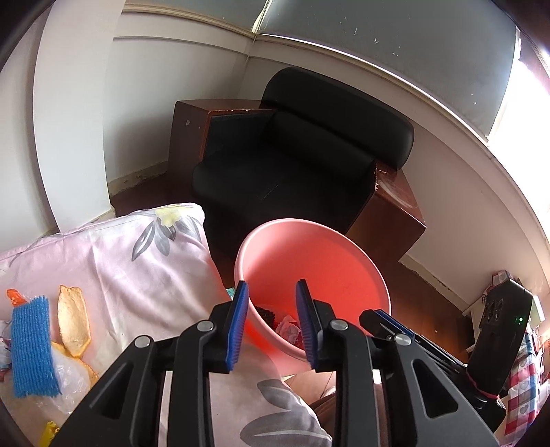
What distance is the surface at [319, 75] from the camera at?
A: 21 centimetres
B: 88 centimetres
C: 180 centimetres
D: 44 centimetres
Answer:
B
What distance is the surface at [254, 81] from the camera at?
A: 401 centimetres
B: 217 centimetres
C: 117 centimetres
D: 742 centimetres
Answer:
C
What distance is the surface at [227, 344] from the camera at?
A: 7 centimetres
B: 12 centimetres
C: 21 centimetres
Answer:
A
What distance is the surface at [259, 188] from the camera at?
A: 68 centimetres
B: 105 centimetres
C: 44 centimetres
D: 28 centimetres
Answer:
A
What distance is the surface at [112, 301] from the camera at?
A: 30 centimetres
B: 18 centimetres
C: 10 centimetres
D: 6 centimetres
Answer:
B
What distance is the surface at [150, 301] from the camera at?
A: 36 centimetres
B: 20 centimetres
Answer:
B
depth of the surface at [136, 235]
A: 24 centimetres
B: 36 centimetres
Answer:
A
